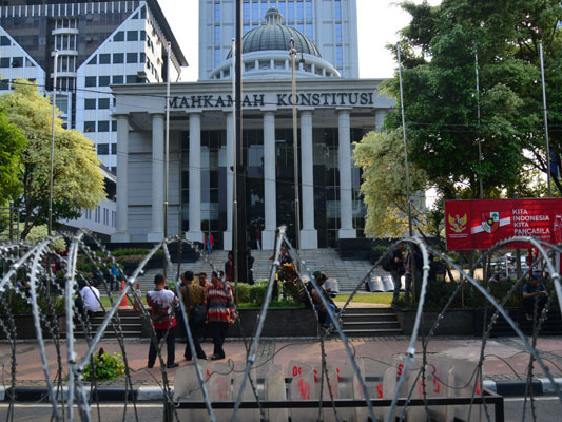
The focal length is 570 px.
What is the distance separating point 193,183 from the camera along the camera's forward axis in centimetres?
4803

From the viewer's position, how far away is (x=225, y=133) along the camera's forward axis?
172ft

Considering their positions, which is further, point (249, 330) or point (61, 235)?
point (249, 330)

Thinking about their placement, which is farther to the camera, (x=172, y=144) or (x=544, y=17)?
(x=172, y=144)

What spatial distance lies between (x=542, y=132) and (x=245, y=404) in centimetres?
2106

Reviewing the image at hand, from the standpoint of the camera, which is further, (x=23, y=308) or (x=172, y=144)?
(x=172, y=144)

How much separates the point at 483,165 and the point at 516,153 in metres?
1.44

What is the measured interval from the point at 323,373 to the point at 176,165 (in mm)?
47815

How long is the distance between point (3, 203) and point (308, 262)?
1948cm

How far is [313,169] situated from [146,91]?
51.8 ft

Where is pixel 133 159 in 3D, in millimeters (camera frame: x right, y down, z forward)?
(-13511, -4678, 52625)

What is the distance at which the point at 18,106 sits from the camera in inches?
1338

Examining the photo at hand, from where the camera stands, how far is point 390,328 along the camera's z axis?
16.5 meters

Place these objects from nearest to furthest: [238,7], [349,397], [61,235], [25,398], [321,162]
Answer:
[61,235], [349,397], [25,398], [238,7], [321,162]

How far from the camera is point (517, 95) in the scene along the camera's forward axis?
71.9 ft

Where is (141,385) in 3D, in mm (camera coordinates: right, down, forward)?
(-2406, 3017, 9941)

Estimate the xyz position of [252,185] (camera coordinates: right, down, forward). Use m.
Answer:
(-2.48, -2.24, 49.95)

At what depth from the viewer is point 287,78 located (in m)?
48.2

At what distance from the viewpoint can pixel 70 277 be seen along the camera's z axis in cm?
410

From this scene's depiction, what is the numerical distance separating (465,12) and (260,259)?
23.5 metres

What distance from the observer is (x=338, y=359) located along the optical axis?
12572 mm

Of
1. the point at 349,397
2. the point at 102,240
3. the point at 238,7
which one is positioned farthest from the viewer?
the point at 102,240

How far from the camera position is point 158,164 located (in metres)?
47.3
